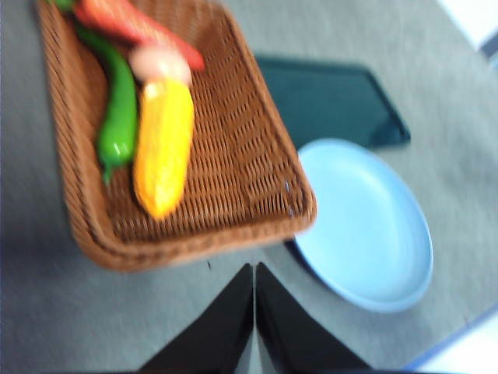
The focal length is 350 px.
<question>Relative to the corn seen at (162, 149), is the camera's pointing error a rightward one?</question>
<answer>yes</answer>
<question>To keep clear of the corn seen at (162, 149), should the operator jog the gripper to the left or right, as seen in the camera image?</question>
<answer>right</answer>
